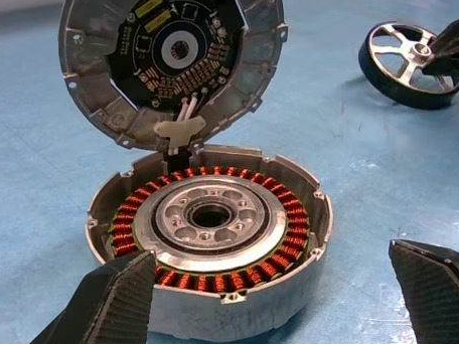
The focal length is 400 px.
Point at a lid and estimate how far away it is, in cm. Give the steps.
Location: (171, 43)
Endpoints: (59, 56), (279, 56)
Span in the image = 279 - 59 = 220 px
Real span ≈ 8.7 cm
Depth = focal length * real span / span in the image = 400 * 8.7 / 220 = 15.8 cm
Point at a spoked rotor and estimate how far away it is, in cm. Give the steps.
Location: (395, 51)
Endpoints: (365, 38), (456, 92)
Span in the image = sqrt((456 - 365)^2 + (92 - 38)^2) = 106 px
Real span ≈ 7.8 cm
Depth = focal length * real span / span in the image = 400 * 7.8 / 106 = 29.4 cm
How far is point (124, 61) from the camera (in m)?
0.15
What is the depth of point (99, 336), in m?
0.07
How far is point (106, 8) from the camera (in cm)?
12.9
